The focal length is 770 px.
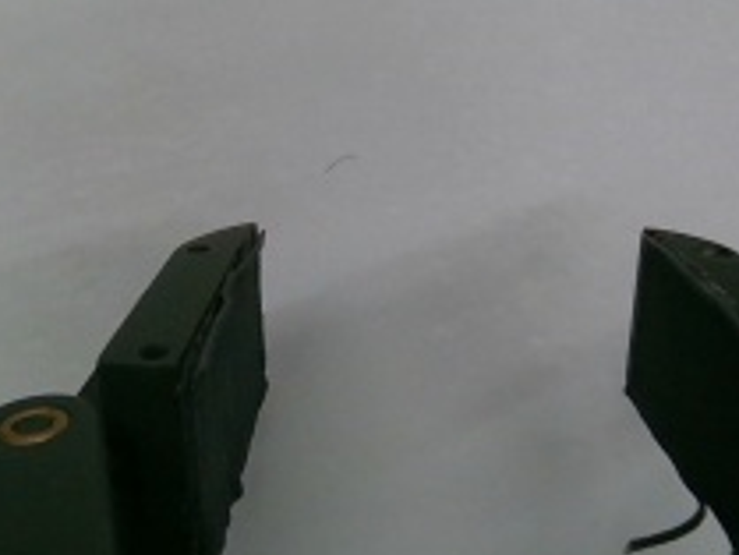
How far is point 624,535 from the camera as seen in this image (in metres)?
0.12

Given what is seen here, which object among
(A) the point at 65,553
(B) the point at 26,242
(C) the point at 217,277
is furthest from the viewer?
(B) the point at 26,242

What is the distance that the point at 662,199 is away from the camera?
0.13 metres

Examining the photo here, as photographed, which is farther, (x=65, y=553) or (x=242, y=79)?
(x=242, y=79)

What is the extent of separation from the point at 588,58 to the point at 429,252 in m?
0.05

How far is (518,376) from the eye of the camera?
12.3 centimetres

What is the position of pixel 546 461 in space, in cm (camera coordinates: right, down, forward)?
(2.7, 2.8, 12.0)

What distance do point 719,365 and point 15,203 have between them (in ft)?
0.35

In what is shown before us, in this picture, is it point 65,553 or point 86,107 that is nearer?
point 65,553

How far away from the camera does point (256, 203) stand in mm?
128

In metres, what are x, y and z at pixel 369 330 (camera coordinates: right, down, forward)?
(0.000, 0.008, 0.124)

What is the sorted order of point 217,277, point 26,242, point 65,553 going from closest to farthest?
1. point 65,553
2. point 217,277
3. point 26,242

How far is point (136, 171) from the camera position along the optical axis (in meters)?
0.13

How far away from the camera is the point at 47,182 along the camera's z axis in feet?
0.42

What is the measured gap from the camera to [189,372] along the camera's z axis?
0.234ft

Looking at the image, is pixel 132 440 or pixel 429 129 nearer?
pixel 132 440

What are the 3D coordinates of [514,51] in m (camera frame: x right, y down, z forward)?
(0.027, -0.042, 0.139)

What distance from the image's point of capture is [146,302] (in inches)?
3.15

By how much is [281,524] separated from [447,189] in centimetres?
6.0

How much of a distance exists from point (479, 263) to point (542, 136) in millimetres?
27

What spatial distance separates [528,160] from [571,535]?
0.203ft

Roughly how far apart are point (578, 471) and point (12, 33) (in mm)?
121

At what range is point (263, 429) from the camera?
0.389ft
